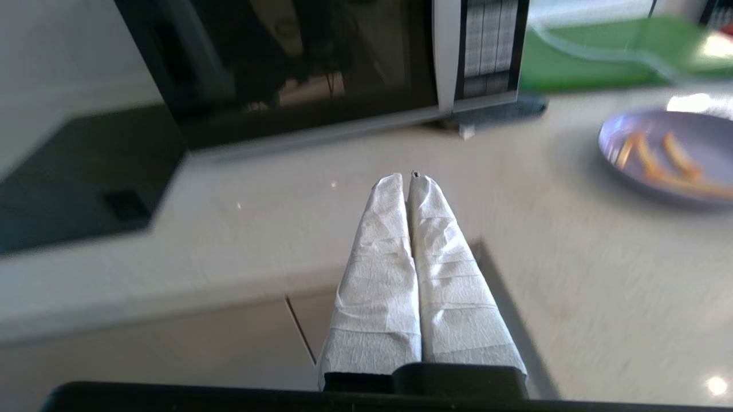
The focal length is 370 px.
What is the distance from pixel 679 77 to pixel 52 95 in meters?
1.187

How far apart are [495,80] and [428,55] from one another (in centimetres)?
11.1

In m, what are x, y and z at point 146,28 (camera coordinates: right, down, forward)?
(-0.257, -0.211, 0.425)

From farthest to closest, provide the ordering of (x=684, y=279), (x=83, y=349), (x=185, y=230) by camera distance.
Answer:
1. (x=185, y=230)
2. (x=83, y=349)
3. (x=684, y=279)

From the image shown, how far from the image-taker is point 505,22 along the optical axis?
47.2 cm

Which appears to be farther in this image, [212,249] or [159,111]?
[159,111]

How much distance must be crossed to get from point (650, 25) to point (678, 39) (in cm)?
8.3

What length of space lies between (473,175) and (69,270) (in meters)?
0.500

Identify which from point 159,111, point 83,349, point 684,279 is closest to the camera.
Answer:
point 684,279

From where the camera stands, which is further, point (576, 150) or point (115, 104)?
point (115, 104)

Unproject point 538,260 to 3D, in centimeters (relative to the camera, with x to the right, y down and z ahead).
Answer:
(16.6, 5.0, 35.9)

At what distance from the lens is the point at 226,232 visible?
0.446 m

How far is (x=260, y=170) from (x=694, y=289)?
50.9 cm

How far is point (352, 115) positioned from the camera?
0.516m

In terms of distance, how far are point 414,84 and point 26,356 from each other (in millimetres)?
538

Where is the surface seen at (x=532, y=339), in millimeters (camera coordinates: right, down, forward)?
(135, 107, 301)

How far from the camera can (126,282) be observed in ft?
1.322

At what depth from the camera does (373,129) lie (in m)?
0.535

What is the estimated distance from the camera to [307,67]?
470mm

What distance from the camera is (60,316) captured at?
15.02 inches

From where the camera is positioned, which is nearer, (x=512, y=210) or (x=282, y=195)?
(x=512, y=210)

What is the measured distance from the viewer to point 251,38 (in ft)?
1.448

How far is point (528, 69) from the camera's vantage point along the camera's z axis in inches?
25.68
